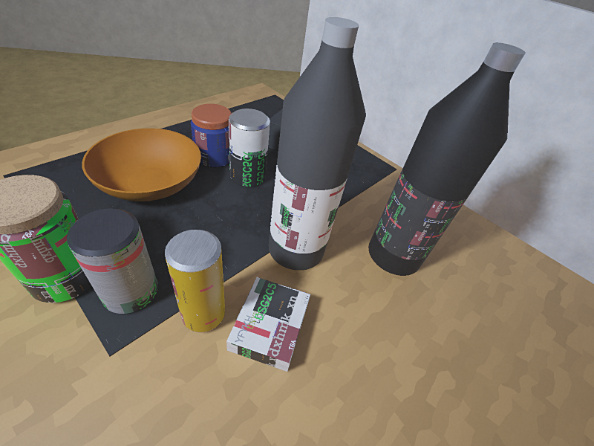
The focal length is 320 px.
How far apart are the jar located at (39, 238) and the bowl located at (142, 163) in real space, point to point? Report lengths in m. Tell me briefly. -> My estimate is 0.293 m.
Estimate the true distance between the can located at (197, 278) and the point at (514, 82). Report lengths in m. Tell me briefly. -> About 0.691 m, straight-line.
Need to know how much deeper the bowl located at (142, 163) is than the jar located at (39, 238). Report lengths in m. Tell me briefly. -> 0.265 m, approximately.
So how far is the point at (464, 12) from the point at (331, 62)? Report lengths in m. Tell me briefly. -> Best guess: 0.530 m.
